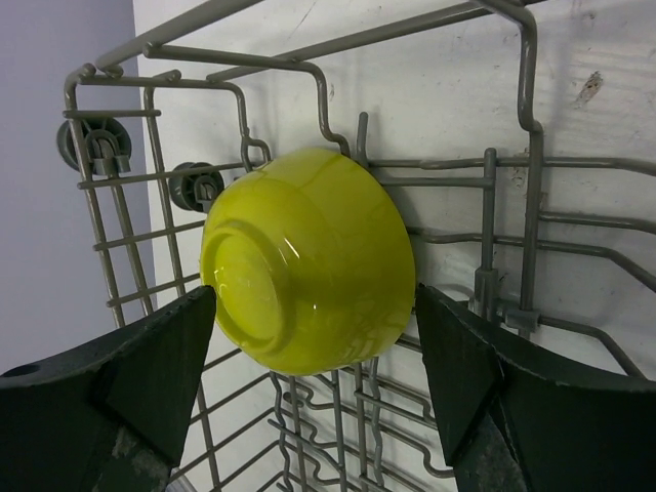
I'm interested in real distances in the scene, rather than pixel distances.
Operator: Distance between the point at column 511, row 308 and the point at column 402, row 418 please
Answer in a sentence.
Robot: As the crow flies, the point at column 511, row 308 to the point at column 402, row 418 is 9.3cm.
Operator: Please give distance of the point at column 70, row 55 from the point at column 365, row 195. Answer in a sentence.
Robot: The direct distance between the point at column 70, row 55 and the point at column 365, row 195 works out to 28.3cm.
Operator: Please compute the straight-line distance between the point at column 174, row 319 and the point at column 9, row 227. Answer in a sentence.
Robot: The straight-line distance between the point at column 174, row 319 and the point at column 9, row 227 is 29.7cm.
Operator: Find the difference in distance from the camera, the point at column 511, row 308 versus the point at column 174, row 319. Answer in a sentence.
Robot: The point at column 511, row 308 is farther from the camera than the point at column 174, row 319 by 3.8cm.
